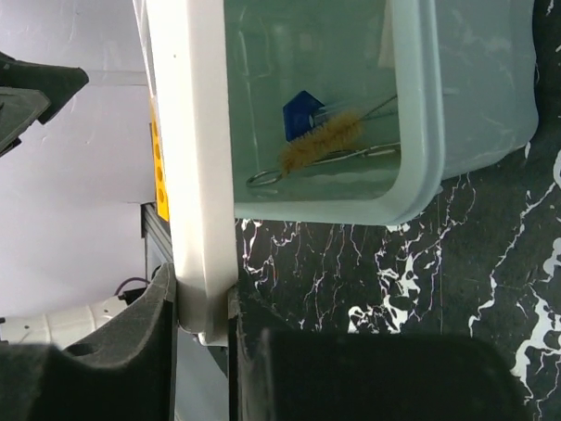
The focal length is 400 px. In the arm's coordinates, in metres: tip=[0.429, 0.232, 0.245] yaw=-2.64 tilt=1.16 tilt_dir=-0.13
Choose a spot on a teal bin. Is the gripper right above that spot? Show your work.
Teal bin: pixel (417, 65)
Going straight down, the gripper lands at: (525, 201)
Error right in the picture ≈ 0.019 m (measured in the arm's xy plane; from this camera angle, the point appears left of the landing spot)
Error up in the picture ≈ 0.074 m
Picture right, in the arm's axes = (cos(yaw), sin(yaw)) = (cos(-2.64), sin(-2.64)) = (-0.877, -0.481)
Picture up, in the arm's axes = (-sin(yaw), cos(yaw)) = (0.481, -0.877)
Move = error right × picture right + error up × picture up = 0.019 × (-0.877, -0.481) + 0.074 × (0.481, -0.877) = (0.019, -0.074) m
Target = tip + move = (0.429, 0.232) + (0.019, -0.074) = (0.448, 0.158) m
Length of the move = √(0.019² + (-0.074)²) = 0.076 m
Lined up (within 0.02 m)? 0.076 ≥ 0.02, so no
